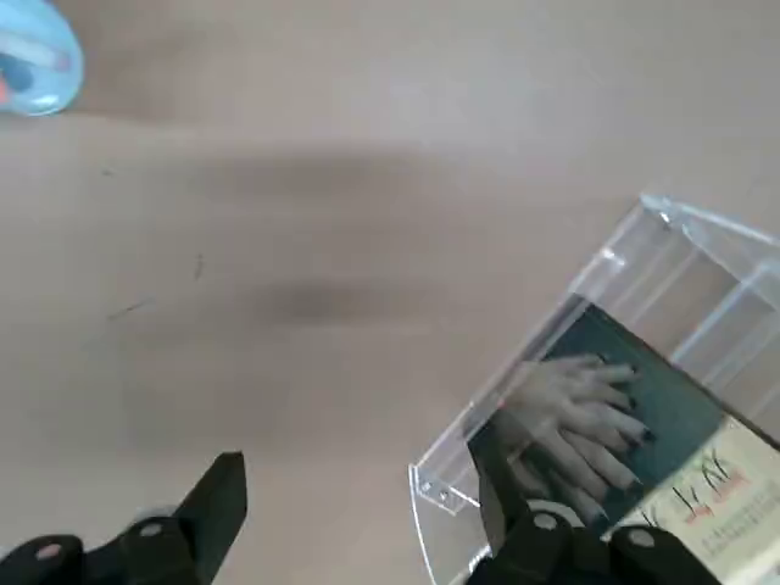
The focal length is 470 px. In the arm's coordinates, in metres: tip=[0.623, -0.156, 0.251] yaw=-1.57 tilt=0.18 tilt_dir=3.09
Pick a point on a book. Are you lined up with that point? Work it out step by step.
Book: at (597, 413)
Going straight down, the gripper lands at: (384, 275)
Error right in the picture ≈ 0.145 m
Error up in the picture ≈ -0.072 m
Picture right, in the arm's axes = (cos(yaw), sin(yaw)) = (cos(-1.57), sin(-1.57)) = (0.001, -1.000)
Picture up, in the arm's axes = (-sin(yaw), cos(yaw)) = (1.000, 0.001)
Move = error right × picture right + error up × picture up = 0.145 × (0.001, -1.000) + (-0.072) × (1.000, 0.001) = (-0.072, -0.145) m
Target = tip + move = (0.623, -0.156) + (-0.072, -0.145) = (0.551, -0.301) m
Distance to move = √((-0.072)² + (-0.145)²) = 0.162 m
Lined up (within 0.02 m)? 0.162 ≥ 0.02, so no
